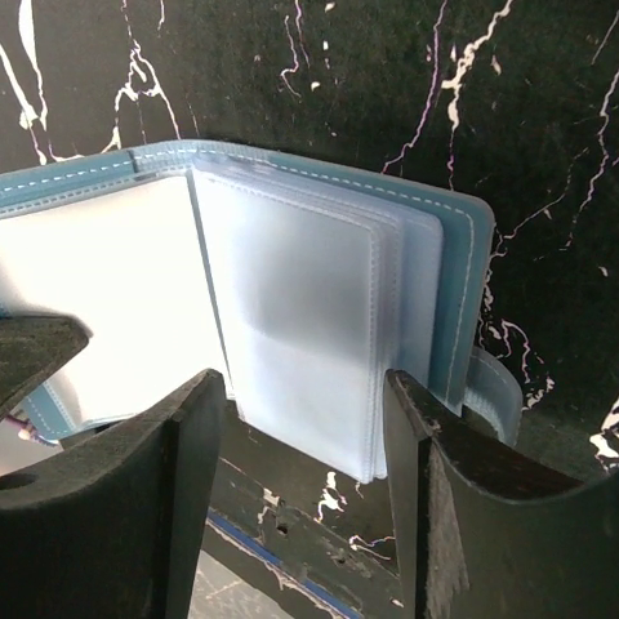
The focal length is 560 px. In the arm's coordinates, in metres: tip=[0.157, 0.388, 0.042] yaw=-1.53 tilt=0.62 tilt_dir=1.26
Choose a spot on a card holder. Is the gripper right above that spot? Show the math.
Card holder: at (323, 297)
Going straight down, the gripper lands at: (327, 352)
Gap right in the picture ≈ 0.000 m
Gap up in the picture ≈ 0.019 m
Picture right, in the arm's axes = (cos(yaw), sin(yaw)) = (cos(-1.53), sin(-1.53)) = (0.041, -0.999)
Picture up, in the arm's axes = (-sin(yaw), cos(yaw)) = (0.999, 0.041)
Move = gap right * picture right + gap up * picture up = 0.000 * (0.041, -0.999) + 0.019 * (0.999, 0.041) = (0.019, 0.001) m
Target = tip + move = (0.157, 0.388) + (0.019, 0.001) = (0.176, 0.389) m
Distance to move = sqrt(0.019^2 + 0.001^2) = 0.019 m
Lined up (within 0.02 m)? 0.019 < 0.02, so yes
